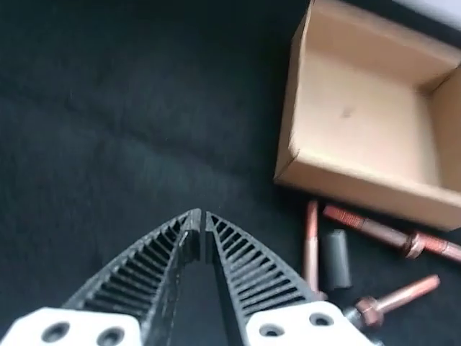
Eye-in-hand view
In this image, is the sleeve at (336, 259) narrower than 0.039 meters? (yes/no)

yes

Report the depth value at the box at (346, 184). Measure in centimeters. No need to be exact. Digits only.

20

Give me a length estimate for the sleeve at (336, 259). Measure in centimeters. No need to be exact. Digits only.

3

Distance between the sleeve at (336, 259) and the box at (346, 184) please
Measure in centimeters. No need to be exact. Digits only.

5

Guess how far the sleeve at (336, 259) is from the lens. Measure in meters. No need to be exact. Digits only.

0.20

